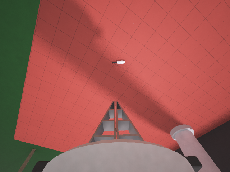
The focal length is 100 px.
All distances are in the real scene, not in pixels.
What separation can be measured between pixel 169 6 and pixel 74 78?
0.287 metres

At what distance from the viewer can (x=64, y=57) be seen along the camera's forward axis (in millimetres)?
256

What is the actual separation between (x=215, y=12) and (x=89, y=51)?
29.2cm

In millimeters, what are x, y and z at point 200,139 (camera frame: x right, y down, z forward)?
(388, 242, 443)

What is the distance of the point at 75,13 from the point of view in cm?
20.9

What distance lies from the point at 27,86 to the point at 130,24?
0.339 meters

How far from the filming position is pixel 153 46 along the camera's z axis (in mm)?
246

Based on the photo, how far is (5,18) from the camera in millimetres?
845

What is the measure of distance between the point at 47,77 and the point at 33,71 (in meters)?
0.036

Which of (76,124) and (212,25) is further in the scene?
(76,124)

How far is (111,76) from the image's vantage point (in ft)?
0.940

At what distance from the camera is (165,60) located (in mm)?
264

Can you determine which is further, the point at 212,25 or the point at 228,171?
the point at 228,171

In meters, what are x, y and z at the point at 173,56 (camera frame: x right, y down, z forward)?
(0.154, -0.079, 0.259)

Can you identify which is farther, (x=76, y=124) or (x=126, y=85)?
(x=76, y=124)

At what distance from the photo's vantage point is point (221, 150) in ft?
1.234

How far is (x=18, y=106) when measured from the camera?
135.1 centimetres
